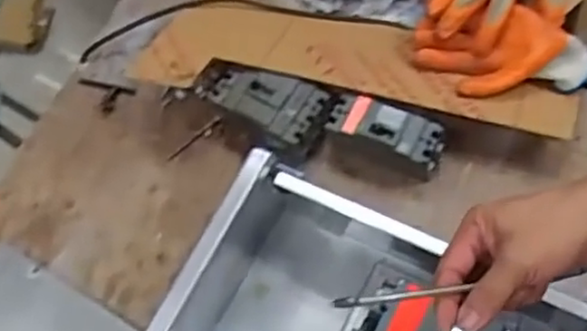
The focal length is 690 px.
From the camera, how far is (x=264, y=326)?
0.77 m

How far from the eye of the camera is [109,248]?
84.0cm

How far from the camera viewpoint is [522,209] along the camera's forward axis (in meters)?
0.44

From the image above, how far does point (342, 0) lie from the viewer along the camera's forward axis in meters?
0.90

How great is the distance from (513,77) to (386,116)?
155mm

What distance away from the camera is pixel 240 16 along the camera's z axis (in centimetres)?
90.4

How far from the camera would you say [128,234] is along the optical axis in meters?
0.84

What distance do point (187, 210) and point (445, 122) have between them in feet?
1.08

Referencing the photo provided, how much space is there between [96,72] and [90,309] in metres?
0.32

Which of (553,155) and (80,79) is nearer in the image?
(553,155)

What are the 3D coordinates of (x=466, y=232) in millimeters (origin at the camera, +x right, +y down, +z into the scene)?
(119, 46, 459)

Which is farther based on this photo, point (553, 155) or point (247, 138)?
point (247, 138)

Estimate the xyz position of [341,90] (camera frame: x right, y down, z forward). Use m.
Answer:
(0.059, -0.086, 0.803)

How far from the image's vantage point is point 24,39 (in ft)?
6.08

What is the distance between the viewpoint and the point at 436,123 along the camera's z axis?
77.6 centimetres

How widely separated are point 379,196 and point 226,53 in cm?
24.9

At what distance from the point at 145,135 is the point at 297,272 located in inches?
10.47

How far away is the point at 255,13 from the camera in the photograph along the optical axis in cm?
90.9

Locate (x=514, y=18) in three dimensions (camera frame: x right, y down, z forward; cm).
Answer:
(25.9, -17.0, 78.8)

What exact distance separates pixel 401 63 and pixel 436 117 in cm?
9.1
